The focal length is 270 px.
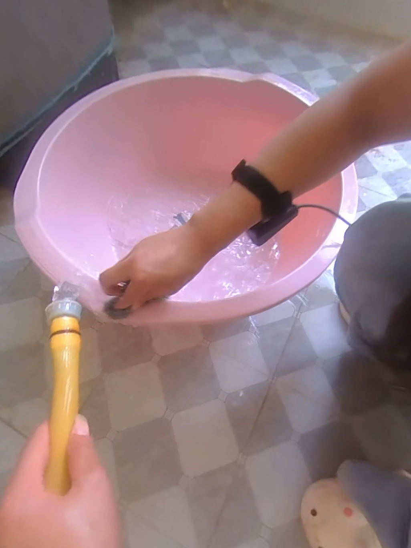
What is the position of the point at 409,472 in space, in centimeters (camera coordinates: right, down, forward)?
(35.5, 34.5, 47.9)

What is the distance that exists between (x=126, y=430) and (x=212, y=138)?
0.66 m

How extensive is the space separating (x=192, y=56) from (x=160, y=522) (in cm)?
136.3

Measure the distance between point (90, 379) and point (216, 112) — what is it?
64.3 centimetres

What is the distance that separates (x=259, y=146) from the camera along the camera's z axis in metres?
0.63

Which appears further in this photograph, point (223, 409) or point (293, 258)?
point (293, 258)

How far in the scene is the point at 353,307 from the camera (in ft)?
0.95

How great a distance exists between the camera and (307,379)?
552mm

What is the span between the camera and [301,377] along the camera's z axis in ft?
1.81

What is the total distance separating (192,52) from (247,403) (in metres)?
1.21

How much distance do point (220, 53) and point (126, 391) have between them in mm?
1211

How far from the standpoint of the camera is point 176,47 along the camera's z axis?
103.9 centimetres

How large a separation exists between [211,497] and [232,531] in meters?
0.06

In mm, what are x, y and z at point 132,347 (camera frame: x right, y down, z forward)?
(-151, 151, 568)

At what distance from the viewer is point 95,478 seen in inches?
7.65

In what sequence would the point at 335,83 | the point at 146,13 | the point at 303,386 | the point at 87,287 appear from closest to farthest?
the point at 87,287 < the point at 303,386 < the point at 335,83 < the point at 146,13

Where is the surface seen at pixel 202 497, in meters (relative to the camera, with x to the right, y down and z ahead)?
(-0.004, 0.380, 0.467)

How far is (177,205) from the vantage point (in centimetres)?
71.5

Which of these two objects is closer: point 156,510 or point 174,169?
point 156,510

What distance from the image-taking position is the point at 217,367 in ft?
1.82

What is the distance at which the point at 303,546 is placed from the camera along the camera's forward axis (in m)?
0.44

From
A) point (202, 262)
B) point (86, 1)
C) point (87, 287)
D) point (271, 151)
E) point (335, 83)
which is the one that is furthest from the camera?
point (335, 83)
